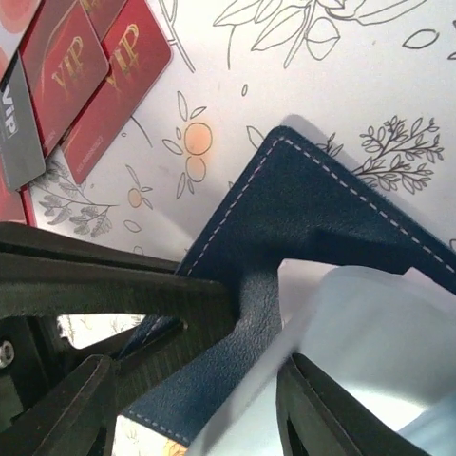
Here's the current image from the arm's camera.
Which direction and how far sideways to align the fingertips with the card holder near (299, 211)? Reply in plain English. In the left-right direction, the card holder near (299, 211) is displaced from the claw by 2.5cm to the right.
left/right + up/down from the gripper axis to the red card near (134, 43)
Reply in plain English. To center the red card near (134, 43) on the tool axis, the gripper moves 2.6cm to the left and 7.0cm up.
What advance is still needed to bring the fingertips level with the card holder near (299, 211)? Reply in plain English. For the fingertips to be even with the card holder near (299, 211), the arm must advance 2.9cm.
